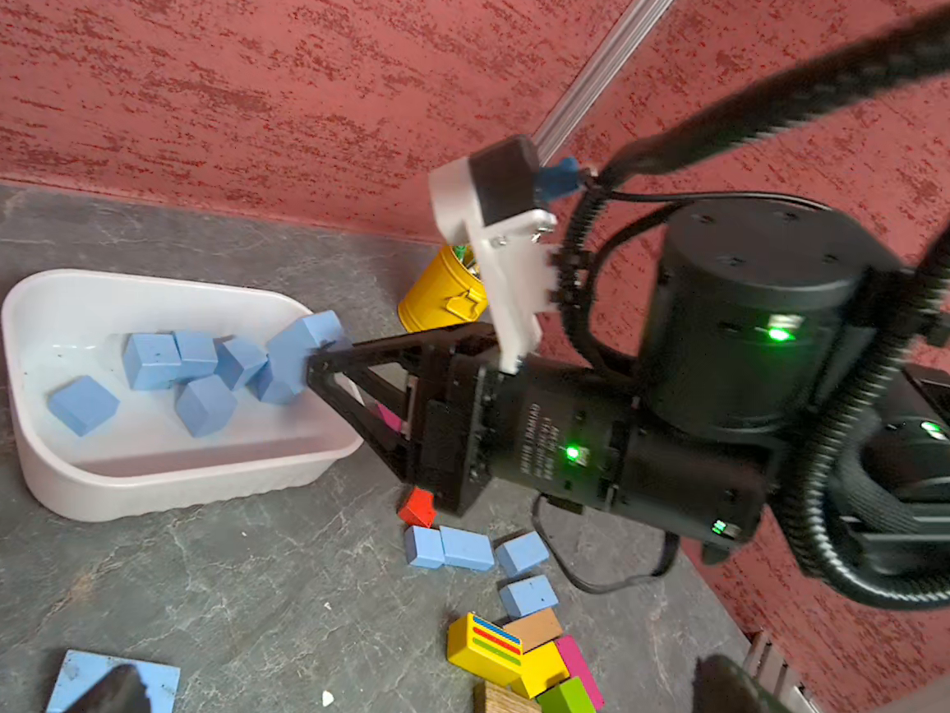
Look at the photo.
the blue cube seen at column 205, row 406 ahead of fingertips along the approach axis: 0.30m
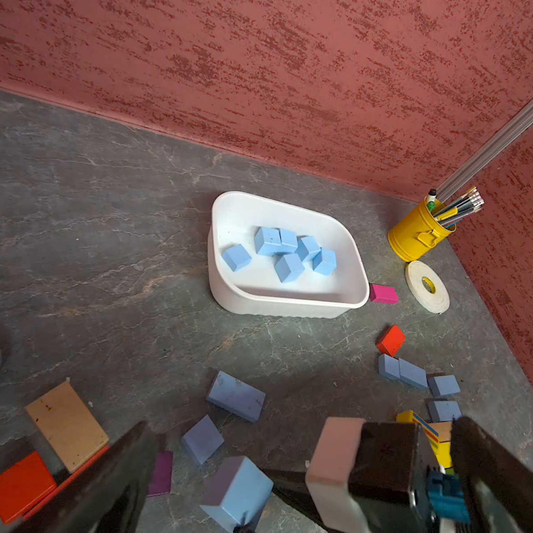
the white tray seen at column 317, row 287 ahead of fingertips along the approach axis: 0.37m
